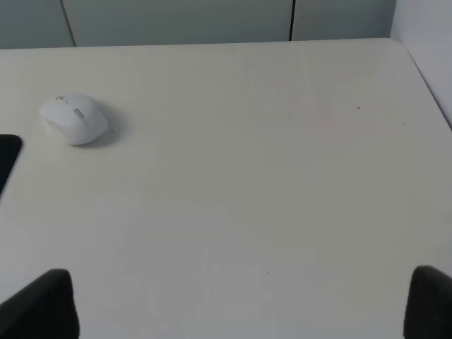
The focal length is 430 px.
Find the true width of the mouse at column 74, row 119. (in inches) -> Maybe 2.6 inches.
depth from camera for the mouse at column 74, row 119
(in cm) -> It's 48.9 centimeters away.
